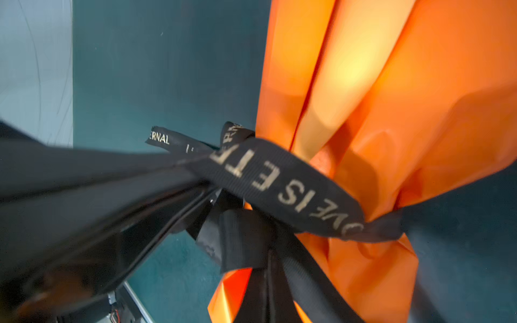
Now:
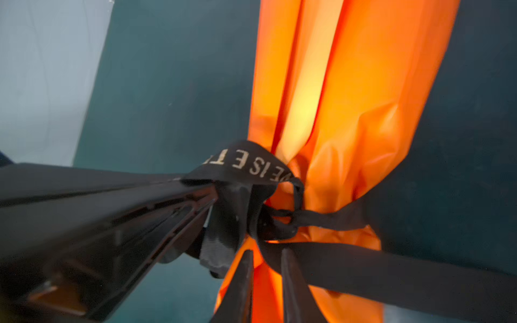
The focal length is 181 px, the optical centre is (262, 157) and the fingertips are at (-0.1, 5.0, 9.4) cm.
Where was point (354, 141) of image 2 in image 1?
[428, 141]
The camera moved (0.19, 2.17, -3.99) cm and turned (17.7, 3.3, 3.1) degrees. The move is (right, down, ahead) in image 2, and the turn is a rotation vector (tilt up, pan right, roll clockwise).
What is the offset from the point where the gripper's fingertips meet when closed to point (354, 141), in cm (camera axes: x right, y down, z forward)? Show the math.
In image 1: (428, 141)
Lens distortion: small
Without the rotation = (428, 141) rotated by (-17.7, -3.3, -3.1) degrees = (412, 188)
Parallax in x = 412 - 354 = 58 px
Pixels from centre = 412 - 262 = 150 px
Depth = (focal length · move right - pixels from centre · move ahead) / parallax = (181 · 0.19 - 150 · (-3.99)) / 58 = (34.39 - (-598.5)) / 58 = 632.89 / 58 = 10.9 cm
Right of the camera = (x - centre x) · depth / focal length = (354 - 262) · 10.9 / 181 = 5.5 cm
Down from the camera = (y - centre y) · depth / focal length = (141 - 157) · 10.9 / 181 = -1.0 cm
Offset = (right, down, depth) - fingertips = (5.5, -1.0, 10.9) - (-0.1, 5.0, 9.4) = (5.6, -6.0, 1.5) cm
Between the fingers? no
